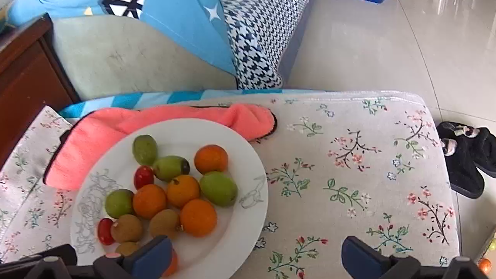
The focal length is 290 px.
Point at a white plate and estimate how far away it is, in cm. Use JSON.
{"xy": [210, 259], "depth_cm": 22.4}
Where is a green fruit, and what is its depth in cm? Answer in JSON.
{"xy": [218, 186], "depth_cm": 24.1}
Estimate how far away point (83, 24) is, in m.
0.338
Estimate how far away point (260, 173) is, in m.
0.261
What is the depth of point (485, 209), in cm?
53.3
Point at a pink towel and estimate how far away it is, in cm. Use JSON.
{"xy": [105, 127], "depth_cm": 32.3}
